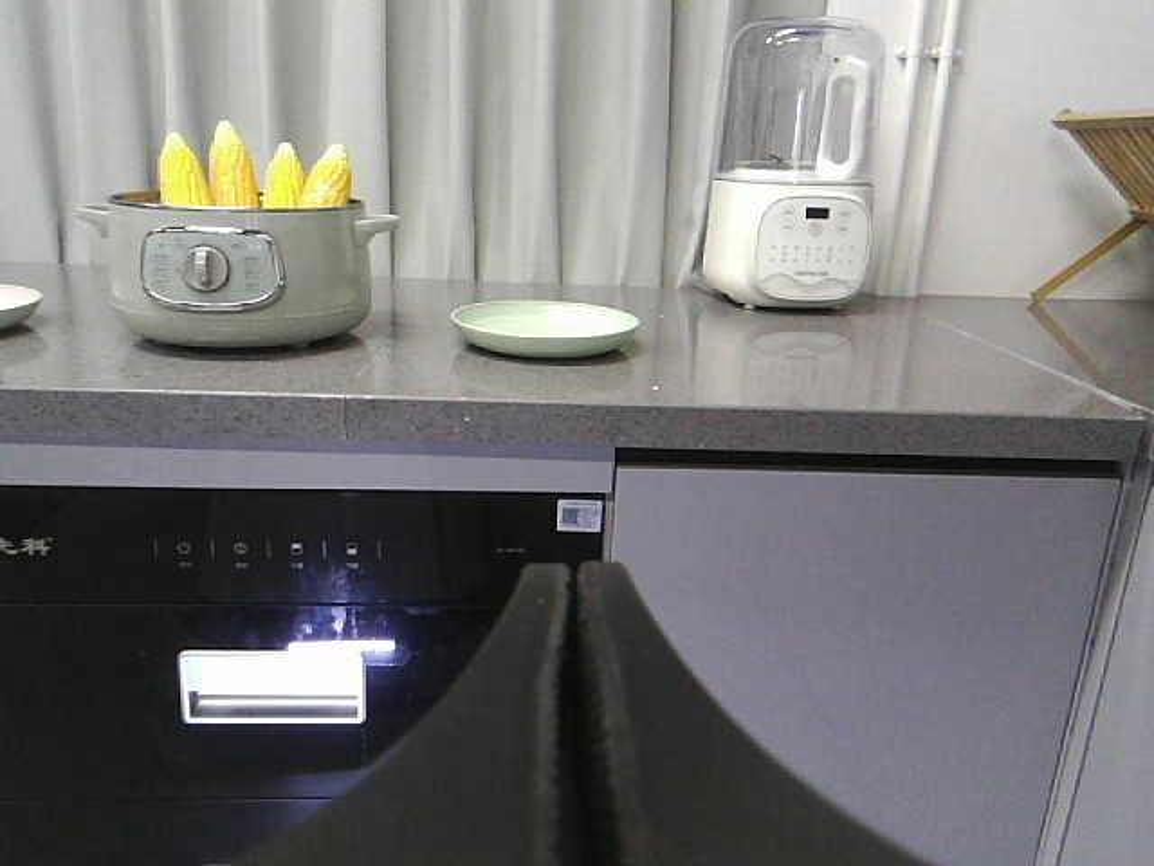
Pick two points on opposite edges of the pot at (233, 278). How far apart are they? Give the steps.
Physical size ≈ 12.4 cm
Edge pixels: (231, 345), (237, 208)
Apparent size = √((237 - 231)² + (345 - 208)²) = 137 px
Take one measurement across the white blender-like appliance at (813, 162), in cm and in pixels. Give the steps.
Physical size ≈ 22.1 cm
Edge pixels: (717, 157), (870, 166)
Apparent size = √((870 - 717)² + (166 - 157)²) = 153 px
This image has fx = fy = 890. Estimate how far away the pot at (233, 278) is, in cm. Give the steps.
Distance from the camera = focal length · physical size / apparent size = 890 · 12.4 / 137 = 80.6 cm
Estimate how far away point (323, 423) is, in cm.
73.8
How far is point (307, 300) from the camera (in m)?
0.838
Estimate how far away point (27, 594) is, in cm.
78.0
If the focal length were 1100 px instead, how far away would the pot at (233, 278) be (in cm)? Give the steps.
Distance from the camera = focal length · physical size / apparent size = 1100 · 12.4 / 137 = 99.6 cm
